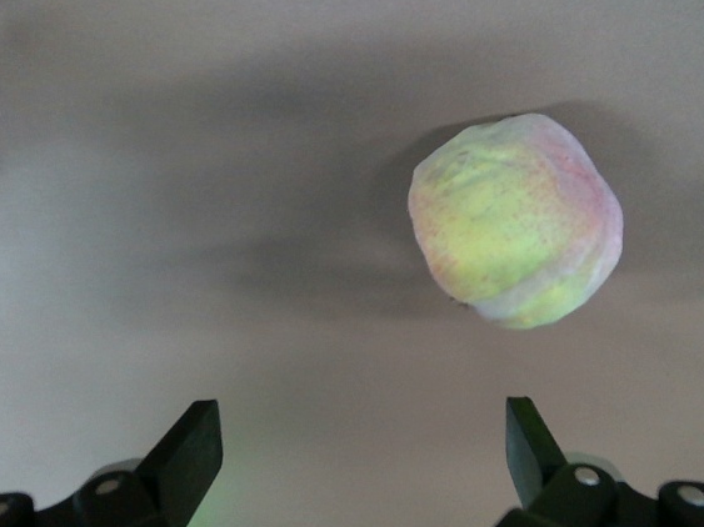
**lateral/vertical alignment correction for the peach located at x=518, y=221
I need it in mm.**
right by 49 mm / up by 64 mm

**Please report the distance between the lens and the peach located at x=518, y=221. I need it in mm.**
around 151 mm

